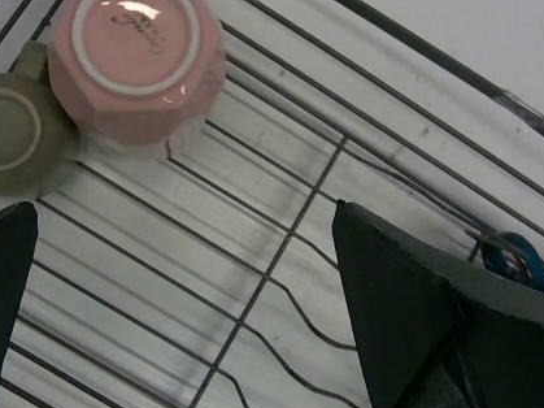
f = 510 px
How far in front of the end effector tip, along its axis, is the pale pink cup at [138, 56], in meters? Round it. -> Looks like 0.07 meters.
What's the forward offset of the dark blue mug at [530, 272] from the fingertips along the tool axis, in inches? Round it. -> The dark blue mug at [530, 272] is 2 inches ahead.
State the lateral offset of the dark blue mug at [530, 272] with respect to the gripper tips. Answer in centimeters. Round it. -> 18 centimeters to the right, more or less.
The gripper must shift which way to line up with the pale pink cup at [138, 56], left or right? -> Left, judging by the image.
